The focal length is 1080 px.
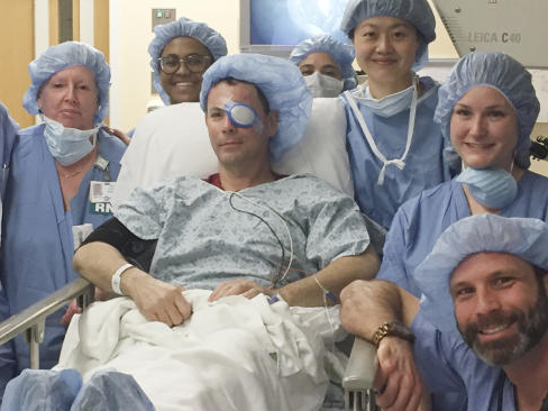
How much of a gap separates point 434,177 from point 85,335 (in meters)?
0.94

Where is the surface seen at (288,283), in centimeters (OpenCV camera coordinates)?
(3, 18, 252)

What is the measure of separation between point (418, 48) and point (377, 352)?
106 cm

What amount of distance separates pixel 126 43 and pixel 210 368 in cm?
347

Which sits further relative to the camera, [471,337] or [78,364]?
[78,364]

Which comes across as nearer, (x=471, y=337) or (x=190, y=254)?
(x=471, y=337)

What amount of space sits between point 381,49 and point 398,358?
0.96 metres

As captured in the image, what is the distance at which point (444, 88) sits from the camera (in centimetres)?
232

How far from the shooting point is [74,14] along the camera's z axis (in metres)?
5.43

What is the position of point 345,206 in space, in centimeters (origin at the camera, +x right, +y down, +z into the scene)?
(17, 0, 259)

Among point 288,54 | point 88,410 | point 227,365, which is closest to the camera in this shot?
point 88,410

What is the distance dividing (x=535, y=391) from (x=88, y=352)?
1.00m

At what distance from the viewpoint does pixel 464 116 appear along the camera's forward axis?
7.49ft

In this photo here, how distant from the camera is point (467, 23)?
2.54 metres

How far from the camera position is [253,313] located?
2.19m

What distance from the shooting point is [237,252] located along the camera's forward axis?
2.52 meters

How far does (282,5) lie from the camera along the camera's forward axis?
5138 millimetres

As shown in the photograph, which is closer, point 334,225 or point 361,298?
point 361,298

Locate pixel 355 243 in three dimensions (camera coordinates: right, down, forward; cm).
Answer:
(19, 9, 251)

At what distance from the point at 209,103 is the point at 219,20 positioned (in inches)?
104

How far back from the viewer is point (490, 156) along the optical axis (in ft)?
7.35

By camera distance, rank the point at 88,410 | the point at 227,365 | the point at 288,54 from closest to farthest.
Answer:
the point at 88,410, the point at 227,365, the point at 288,54

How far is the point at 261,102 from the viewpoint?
262 centimetres
